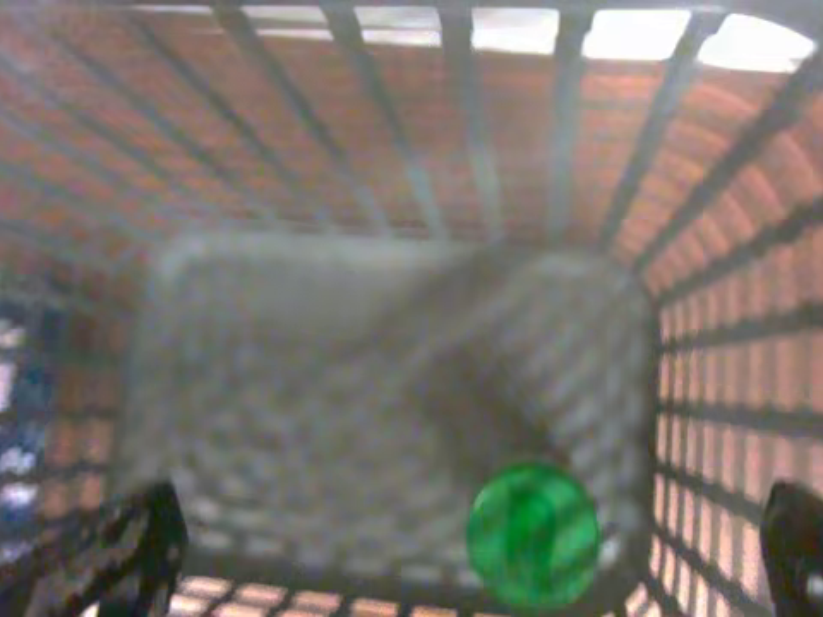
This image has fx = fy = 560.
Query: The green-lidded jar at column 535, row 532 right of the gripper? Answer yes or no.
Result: yes
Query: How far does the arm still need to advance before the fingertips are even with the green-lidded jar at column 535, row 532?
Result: 4.9 inches
